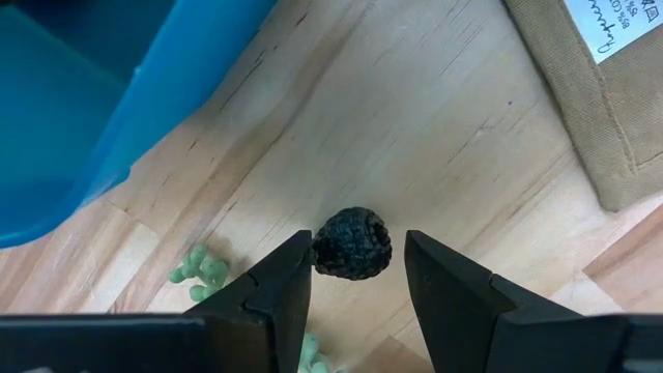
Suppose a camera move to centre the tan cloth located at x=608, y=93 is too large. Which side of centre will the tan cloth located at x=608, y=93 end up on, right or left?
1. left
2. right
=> 1. left
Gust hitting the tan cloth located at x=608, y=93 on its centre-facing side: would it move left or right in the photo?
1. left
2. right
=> 2. right
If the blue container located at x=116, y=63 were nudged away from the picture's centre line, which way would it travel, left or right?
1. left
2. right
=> 1. left
